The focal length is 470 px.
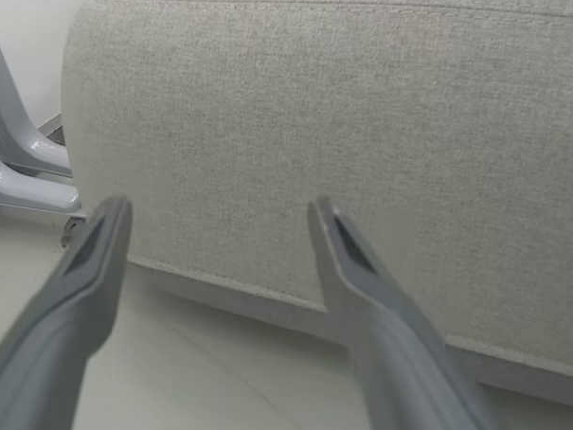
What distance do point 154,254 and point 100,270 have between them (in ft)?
1.00

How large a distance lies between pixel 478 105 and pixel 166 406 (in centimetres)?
35.9

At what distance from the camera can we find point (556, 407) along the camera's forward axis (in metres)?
0.42

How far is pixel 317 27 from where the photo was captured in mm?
249

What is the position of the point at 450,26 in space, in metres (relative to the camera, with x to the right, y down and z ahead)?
(0.082, -0.095, 0.233)

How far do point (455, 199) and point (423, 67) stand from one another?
0.07m

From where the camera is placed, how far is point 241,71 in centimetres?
26.3

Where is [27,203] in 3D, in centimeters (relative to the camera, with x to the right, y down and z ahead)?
(-31.5, -1.3, 52.8)

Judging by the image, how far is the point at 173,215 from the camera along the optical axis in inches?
13.29

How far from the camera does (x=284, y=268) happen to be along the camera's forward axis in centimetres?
33.8

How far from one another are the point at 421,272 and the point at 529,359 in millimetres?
95

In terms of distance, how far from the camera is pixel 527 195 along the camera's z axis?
252 mm

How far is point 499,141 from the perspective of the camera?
9.53 inches

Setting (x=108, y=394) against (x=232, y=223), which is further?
(x=108, y=394)

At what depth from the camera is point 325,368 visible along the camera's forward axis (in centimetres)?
45.3

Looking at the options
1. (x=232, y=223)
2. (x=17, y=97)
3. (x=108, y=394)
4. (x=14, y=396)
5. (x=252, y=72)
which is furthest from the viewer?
(x=17, y=97)

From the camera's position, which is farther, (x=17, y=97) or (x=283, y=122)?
(x=17, y=97)

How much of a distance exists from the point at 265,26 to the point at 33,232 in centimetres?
47.2

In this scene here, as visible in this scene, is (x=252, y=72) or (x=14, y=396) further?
(x=252, y=72)

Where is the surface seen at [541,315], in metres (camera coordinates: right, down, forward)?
(0.151, 0.059, 0.295)

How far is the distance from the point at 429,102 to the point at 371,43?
0.04 m

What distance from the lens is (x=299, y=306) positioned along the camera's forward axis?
0.36 meters

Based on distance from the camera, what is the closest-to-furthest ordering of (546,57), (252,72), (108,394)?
(546,57), (252,72), (108,394)
